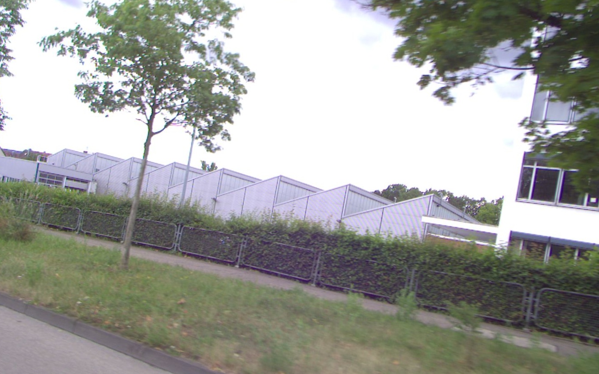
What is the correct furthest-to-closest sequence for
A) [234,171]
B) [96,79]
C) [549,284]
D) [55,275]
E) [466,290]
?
[234,171] > [466,290] > [549,284] > [96,79] > [55,275]

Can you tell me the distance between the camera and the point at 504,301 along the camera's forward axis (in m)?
9.26

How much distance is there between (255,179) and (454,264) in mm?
54390

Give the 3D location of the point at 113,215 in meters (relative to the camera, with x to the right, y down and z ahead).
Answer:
(-6.61, 0.98, 15.61)

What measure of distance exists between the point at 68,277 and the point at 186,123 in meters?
3.18

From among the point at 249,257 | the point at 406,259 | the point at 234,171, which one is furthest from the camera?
the point at 234,171

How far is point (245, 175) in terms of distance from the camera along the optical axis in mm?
61065

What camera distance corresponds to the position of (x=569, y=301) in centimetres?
874

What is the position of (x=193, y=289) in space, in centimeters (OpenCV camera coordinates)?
(-169, 157, 693)

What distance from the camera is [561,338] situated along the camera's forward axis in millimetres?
8367

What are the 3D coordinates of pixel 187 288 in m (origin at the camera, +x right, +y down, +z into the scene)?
(-1.76, 1.54, 6.84)

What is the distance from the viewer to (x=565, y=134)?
223 inches

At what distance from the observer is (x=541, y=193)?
26.5 metres

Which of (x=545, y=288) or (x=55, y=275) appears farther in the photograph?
(x=545, y=288)

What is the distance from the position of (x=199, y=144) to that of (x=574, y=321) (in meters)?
7.89

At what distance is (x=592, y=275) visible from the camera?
859cm

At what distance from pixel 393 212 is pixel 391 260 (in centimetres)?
3503

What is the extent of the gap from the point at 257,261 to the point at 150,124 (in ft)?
18.5

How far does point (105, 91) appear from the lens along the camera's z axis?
786 centimetres

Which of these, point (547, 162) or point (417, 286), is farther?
point (417, 286)

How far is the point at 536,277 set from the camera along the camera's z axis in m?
9.13

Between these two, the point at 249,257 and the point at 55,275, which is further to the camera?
the point at 249,257

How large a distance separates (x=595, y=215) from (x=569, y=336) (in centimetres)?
1372
